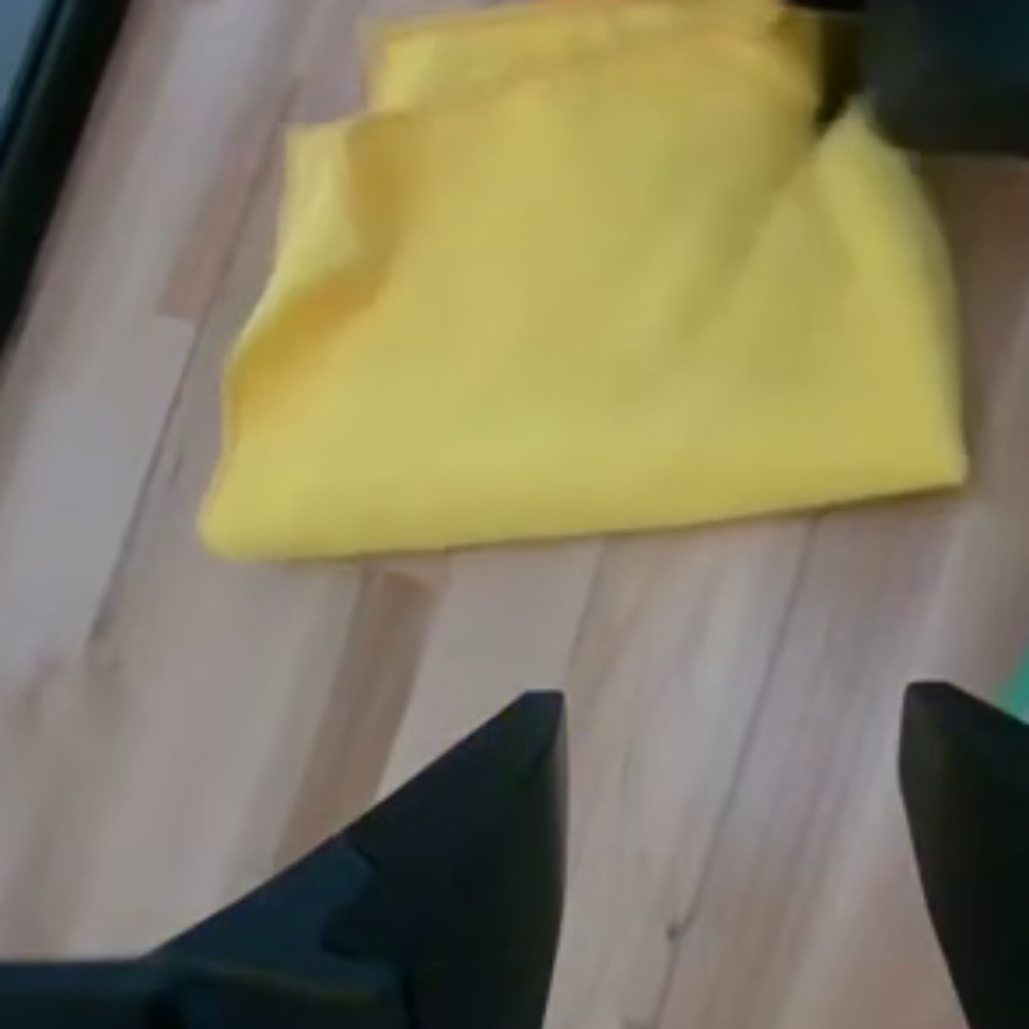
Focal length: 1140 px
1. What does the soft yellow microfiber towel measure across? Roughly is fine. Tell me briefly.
Close to 190 mm.
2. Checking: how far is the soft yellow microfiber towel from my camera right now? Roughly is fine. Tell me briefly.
Somewhere near 308 mm.
